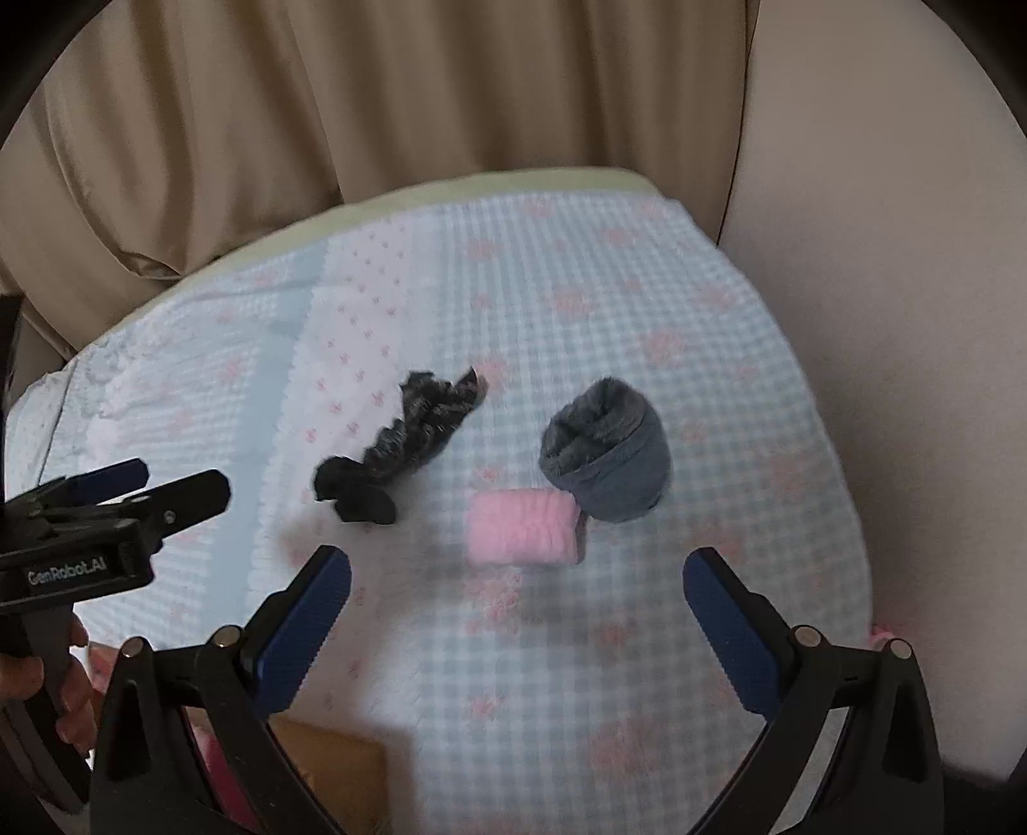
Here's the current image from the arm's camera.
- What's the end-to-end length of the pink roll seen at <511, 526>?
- 7.3 cm
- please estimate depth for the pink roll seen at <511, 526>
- 24.6 cm
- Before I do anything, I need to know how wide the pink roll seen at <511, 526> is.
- 4.9 cm
